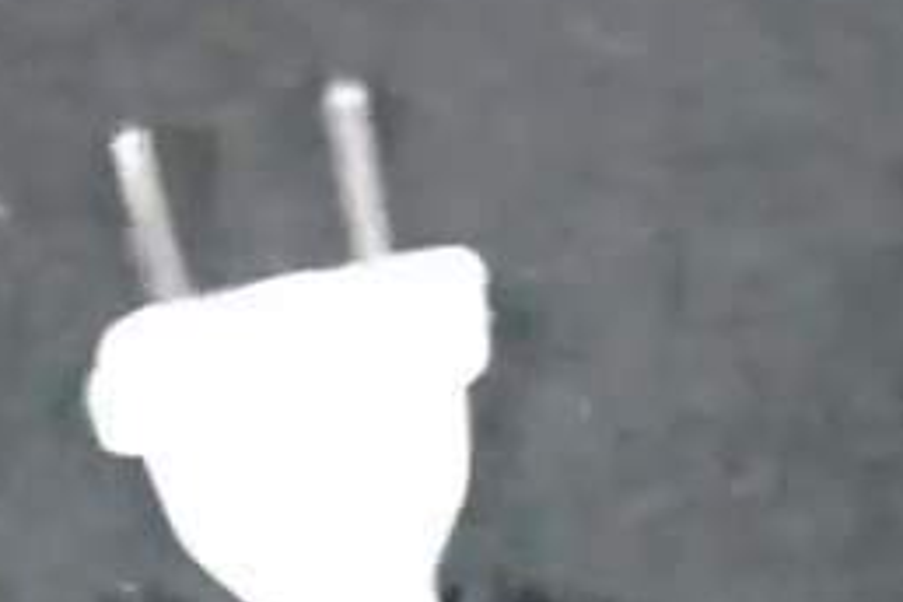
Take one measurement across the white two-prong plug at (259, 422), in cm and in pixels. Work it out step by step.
Actual size ~ 2.6 cm
Edges: (90, 405), (466, 443)
Size in the image = sqrt((466 - 90)**2 + (443 - 405)**2) = 378 px
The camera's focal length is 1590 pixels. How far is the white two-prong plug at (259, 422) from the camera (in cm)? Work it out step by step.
Distance from the camera = focal length * actual size / size in the image = 1590 * 2.6 / 378 = 10.9 cm
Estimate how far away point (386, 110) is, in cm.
10.0
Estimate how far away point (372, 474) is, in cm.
10.7
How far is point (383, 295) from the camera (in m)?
0.104
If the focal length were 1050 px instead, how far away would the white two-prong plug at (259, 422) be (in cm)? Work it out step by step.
Distance from the camera = focal length * actual size / size in the image = 1050 * 2.6 / 378 = 7.2 cm
